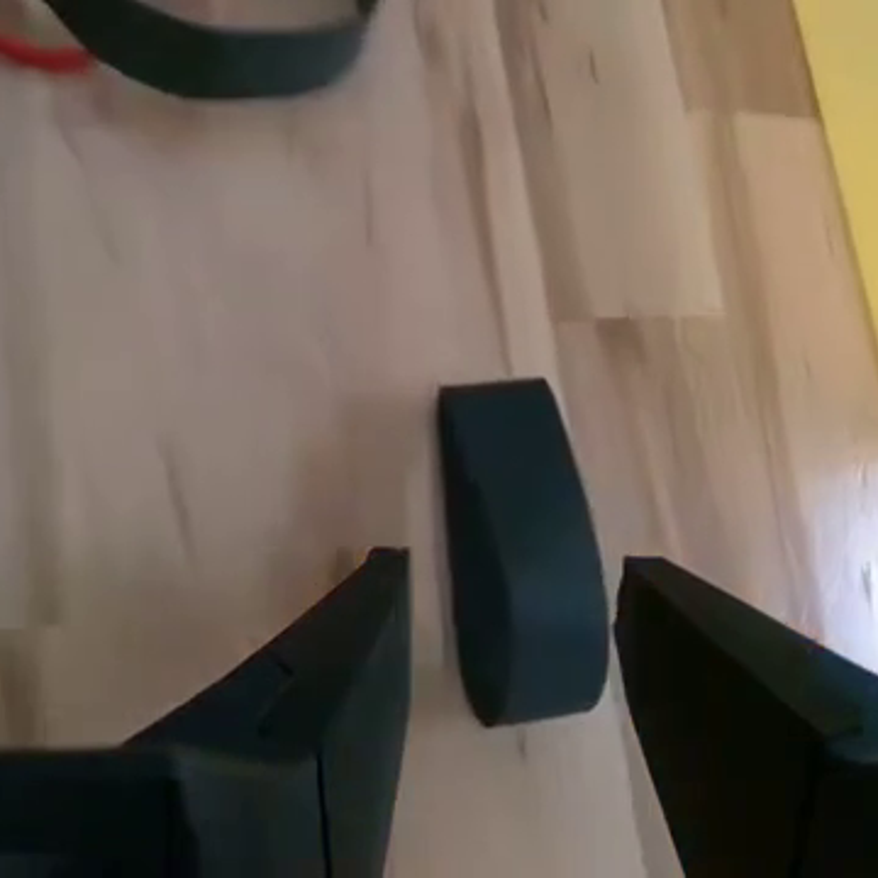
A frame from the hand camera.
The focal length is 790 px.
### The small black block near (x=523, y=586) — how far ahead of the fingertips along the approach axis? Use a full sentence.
Only counting the approach direction, the small black block near (x=523, y=586) is forward of the fingertip plane by 0.7 centimetres.

